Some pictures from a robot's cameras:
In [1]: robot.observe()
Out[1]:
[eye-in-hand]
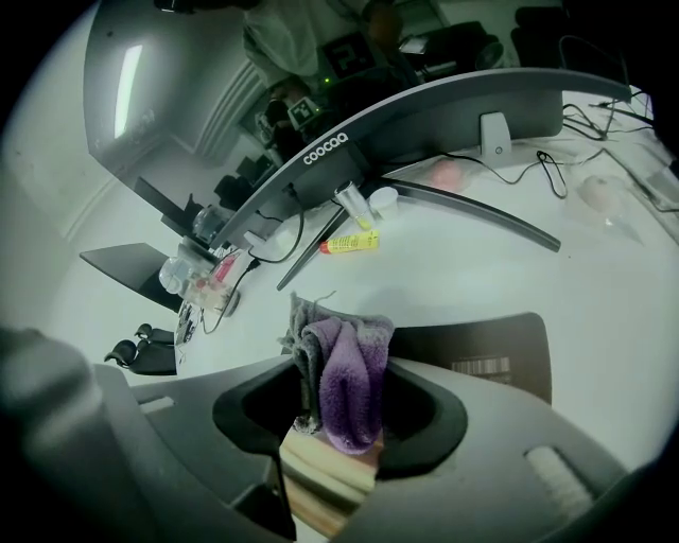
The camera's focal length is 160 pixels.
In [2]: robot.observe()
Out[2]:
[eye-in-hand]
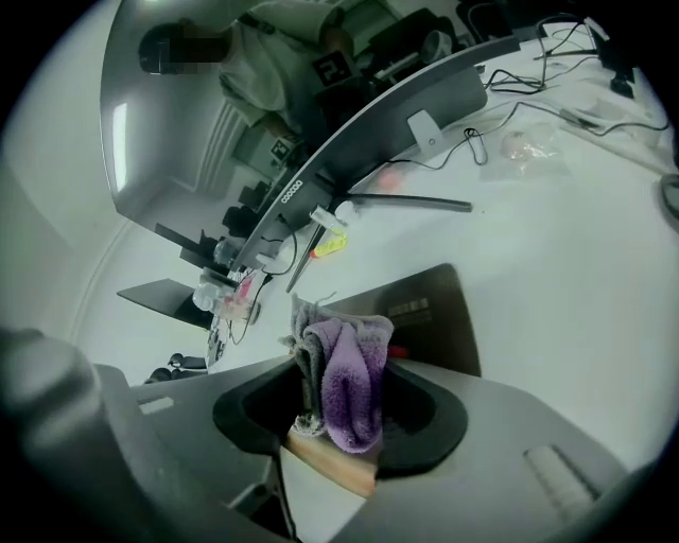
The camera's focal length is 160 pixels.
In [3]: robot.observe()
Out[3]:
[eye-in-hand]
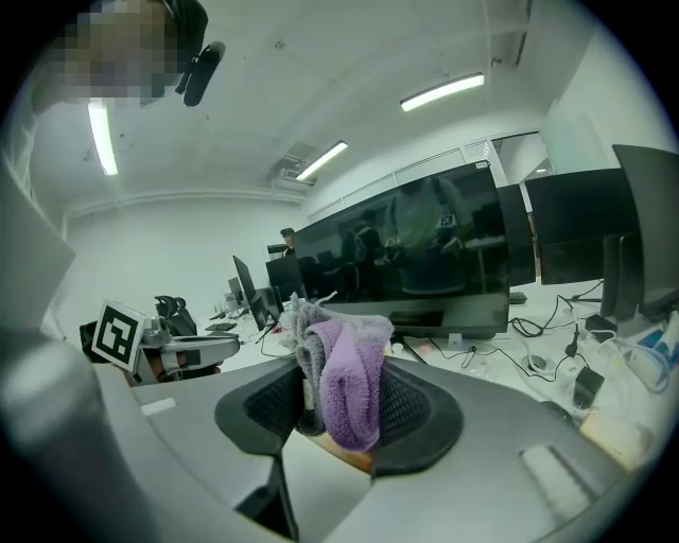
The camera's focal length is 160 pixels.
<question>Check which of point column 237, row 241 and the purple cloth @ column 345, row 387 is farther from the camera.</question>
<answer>point column 237, row 241</answer>
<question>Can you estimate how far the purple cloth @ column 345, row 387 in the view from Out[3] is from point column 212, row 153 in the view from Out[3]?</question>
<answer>3.737m</answer>
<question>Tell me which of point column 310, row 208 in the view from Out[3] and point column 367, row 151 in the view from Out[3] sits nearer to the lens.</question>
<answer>point column 367, row 151 in the view from Out[3]</answer>
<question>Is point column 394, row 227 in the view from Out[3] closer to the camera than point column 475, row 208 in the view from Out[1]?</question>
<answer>no</answer>
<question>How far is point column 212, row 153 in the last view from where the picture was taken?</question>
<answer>2.005m</answer>
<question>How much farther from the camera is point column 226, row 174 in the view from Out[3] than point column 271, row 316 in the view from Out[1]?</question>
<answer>2.425m</answer>
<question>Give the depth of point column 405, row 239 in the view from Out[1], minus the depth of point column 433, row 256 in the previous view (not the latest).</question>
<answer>0.024m</answer>
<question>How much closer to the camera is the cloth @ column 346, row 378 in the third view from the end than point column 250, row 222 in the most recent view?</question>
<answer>3.088m</answer>
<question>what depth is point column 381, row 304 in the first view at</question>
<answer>0.139m</answer>
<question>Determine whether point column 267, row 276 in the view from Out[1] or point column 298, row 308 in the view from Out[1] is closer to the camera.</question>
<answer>point column 298, row 308 in the view from Out[1]</answer>
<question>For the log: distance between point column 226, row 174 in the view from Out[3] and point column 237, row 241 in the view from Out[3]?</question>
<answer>1.491m</answer>
